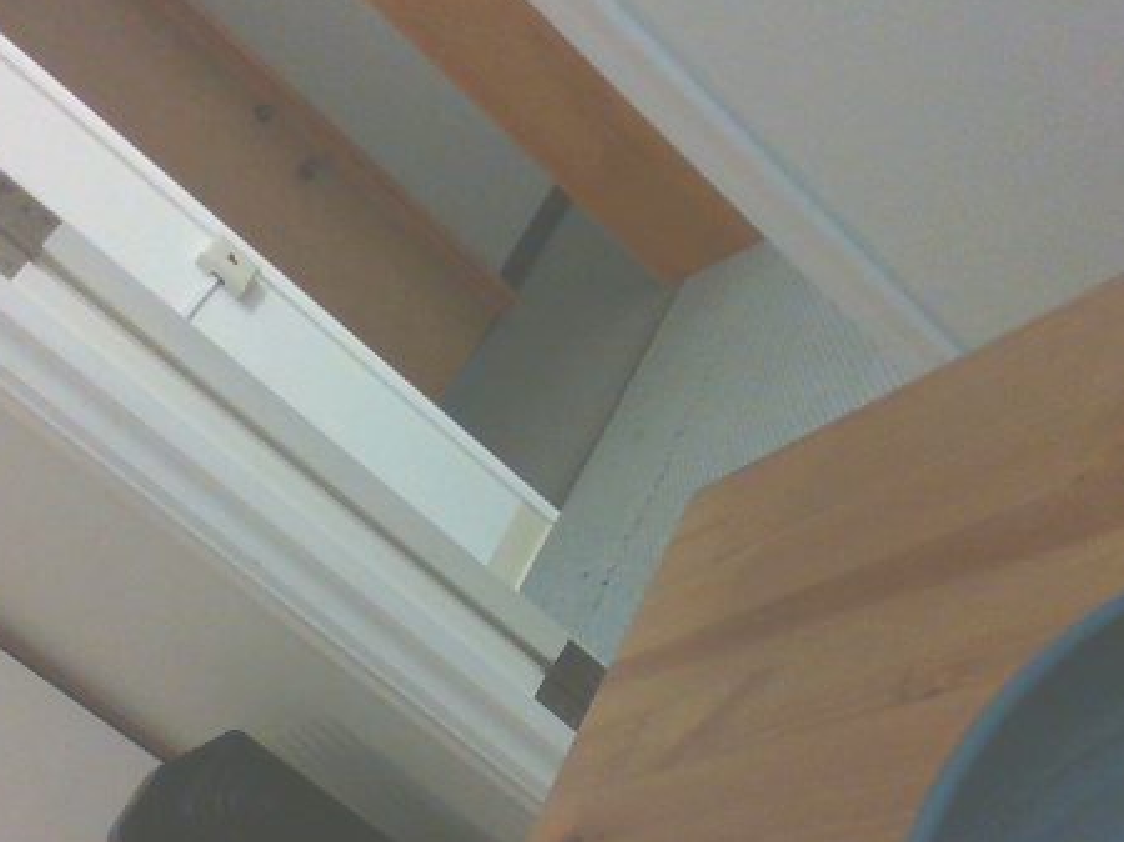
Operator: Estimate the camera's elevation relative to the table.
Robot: 303 millimeters.
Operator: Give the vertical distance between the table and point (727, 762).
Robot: 0 millimeters.
